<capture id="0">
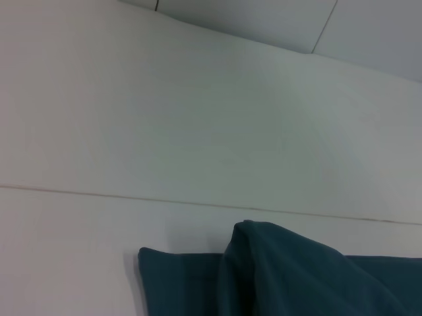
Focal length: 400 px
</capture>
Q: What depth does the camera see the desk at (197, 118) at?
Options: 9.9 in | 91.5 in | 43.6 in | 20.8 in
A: 20.8 in
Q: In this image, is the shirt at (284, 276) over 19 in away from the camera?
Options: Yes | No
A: No
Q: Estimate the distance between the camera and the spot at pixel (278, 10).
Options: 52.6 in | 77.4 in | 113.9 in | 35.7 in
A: 35.7 in
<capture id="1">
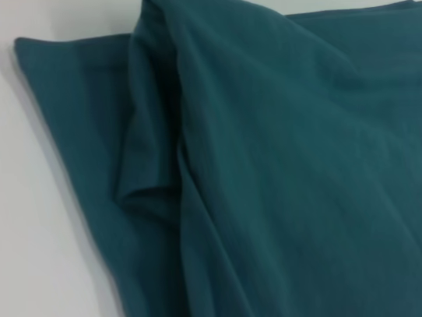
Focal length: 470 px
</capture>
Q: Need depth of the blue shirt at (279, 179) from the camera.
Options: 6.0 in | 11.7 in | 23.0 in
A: 11.7 in
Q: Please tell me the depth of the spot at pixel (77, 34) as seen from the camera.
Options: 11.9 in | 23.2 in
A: 11.9 in
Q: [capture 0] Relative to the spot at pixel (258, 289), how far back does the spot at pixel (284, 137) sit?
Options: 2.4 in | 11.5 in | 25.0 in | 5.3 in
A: 11.5 in
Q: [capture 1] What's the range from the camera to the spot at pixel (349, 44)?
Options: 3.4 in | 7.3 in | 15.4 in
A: 15.4 in
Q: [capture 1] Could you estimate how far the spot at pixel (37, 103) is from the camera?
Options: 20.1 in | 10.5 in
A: 10.5 in
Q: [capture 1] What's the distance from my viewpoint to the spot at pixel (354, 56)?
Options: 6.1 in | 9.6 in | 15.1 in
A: 15.1 in
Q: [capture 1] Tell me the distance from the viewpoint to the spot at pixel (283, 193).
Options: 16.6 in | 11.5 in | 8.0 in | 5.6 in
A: 11.5 in
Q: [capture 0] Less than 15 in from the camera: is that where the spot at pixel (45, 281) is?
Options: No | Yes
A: Yes
